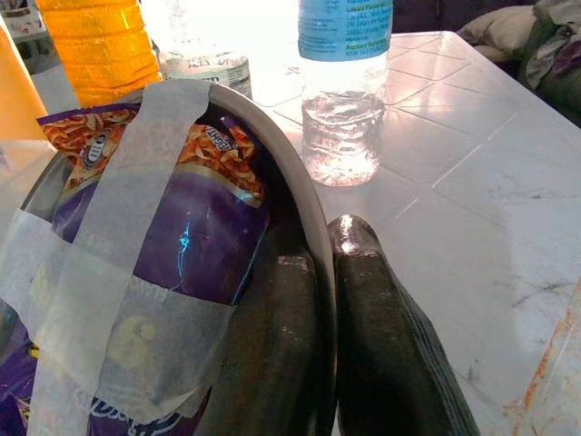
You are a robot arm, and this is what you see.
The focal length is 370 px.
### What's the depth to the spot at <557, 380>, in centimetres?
Roughly 14.3 centimetres from the viewpoint.

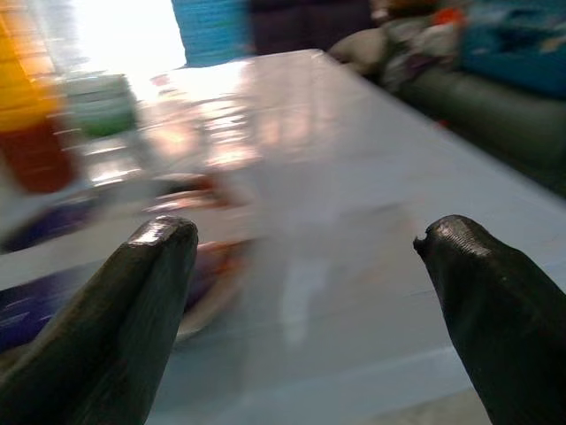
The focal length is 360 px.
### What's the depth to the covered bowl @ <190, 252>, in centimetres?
Roughly 9.6 centimetres from the viewpoint.

